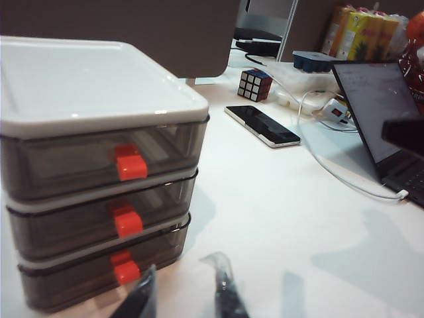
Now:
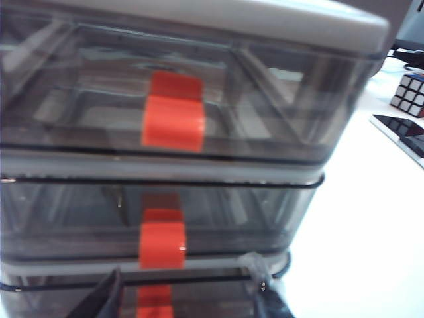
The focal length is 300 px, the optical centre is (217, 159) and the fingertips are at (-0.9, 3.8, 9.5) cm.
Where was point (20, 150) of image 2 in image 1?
[45, 198]
